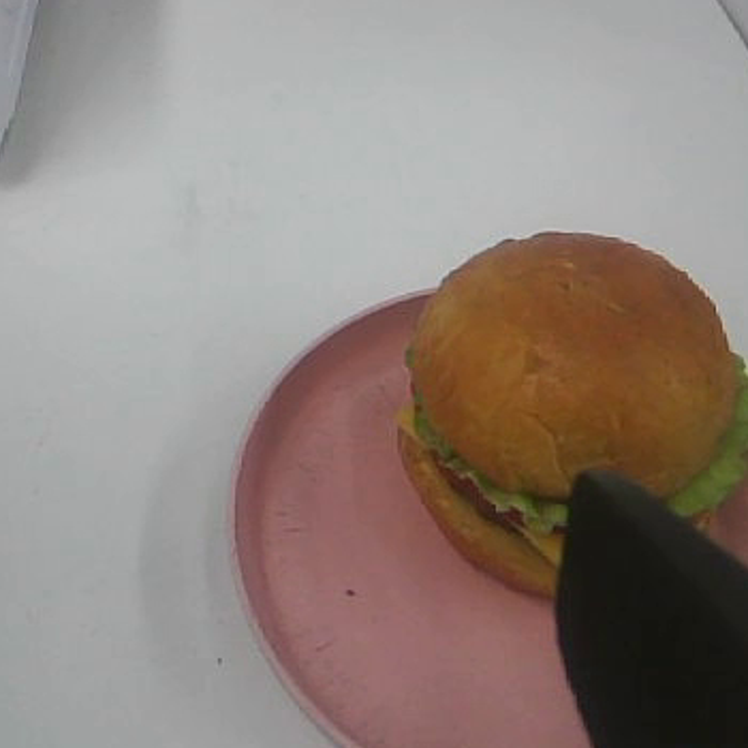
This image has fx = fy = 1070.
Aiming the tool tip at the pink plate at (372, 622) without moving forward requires 4 cm to the right and 17 cm down.
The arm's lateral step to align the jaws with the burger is 10 cm to the right.
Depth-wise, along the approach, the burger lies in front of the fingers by 18 cm.
